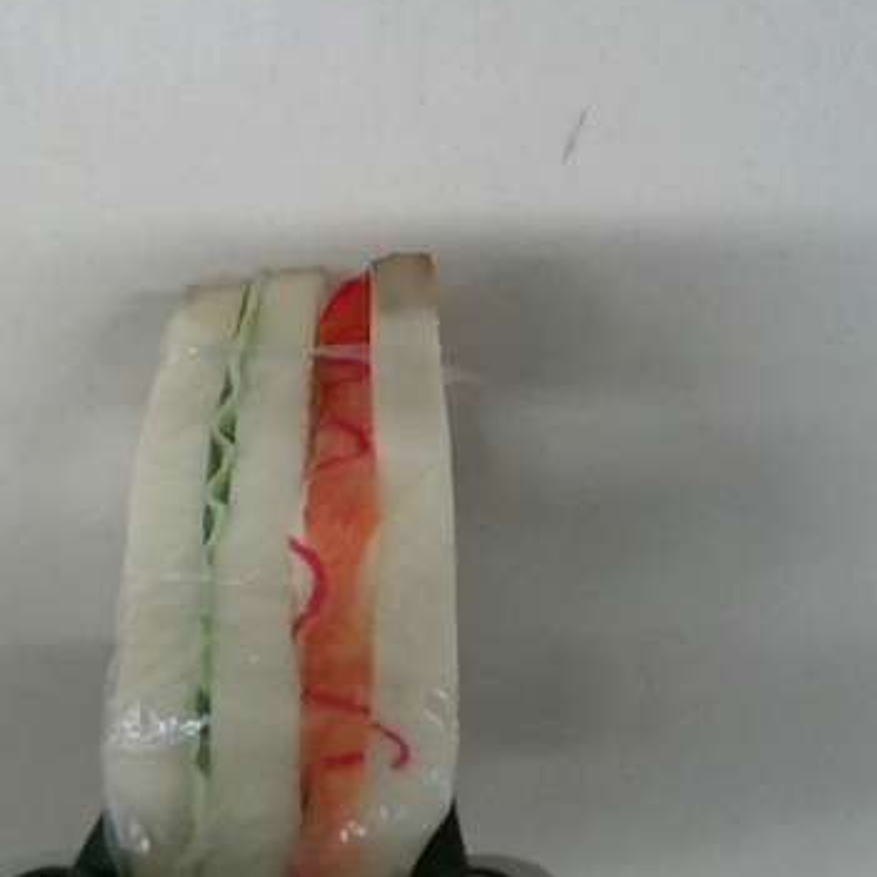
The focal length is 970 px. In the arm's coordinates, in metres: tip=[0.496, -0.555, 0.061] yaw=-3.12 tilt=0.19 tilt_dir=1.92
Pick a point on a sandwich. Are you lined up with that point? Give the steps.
Sandwich: at (286, 635)
Spot straight below the gripper: (294, 808)
Error right in the picture ~ 0.000 m
Error up in the picture ~ 0.044 m
Picture right, in the arm's axes = (cos(yaw), sin(yaw)) = (cos(-3.12), sin(-3.12)) = (-1.000, -0.022)
Picture up, in the arm's axes = (-sin(yaw), cos(yaw)) = (0.022, -1.000)
Move = error right * picture right + error up * picture up = 0.000 * (-1.000, -0.022) + 0.044 * (0.022, -1.000) = (0.001, -0.044) m
New position = tip + move = (0.496, -0.555) + (0.001, -0.044) = (0.497, -0.599) m
Length of the move = sqrt(0.001**2 + (-0.044)**2) = 0.044 m
Lined up (within 0.02 m)? 0.044 >= 0.02, so no
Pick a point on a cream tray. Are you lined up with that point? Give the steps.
Cream tray: at (760, 261)
Spot straight below the gripper: (294, 808)
Error right in the picture ~ 0.096 m
Error up in the picture ~ 0.083 m
Picture right, in the arm's axes = (cos(yaw), sin(yaw)) = (cos(-3.12), sin(-3.12)) = (-1.000, -0.022)
Picture up, in the arm's axes = (-sin(yaw), cos(yaw)) = (0.022, -1.000)
Move = error right * picture right + error up * picture up = 0.096 * (-1.000, -0.022) + 0.083 * (0.022, -1.000) = (-0.094, -0.085) m
New position = tip + move = (0.496, -0.555) + (-0.094, -0.085) = (0.402, -0.640) m
Length of the move = sqrt((-0.094)**2 + (-0.085)**2) = 0.127 m
Lined up (within 0.02 m)? 0.127 >= 0.02, so no
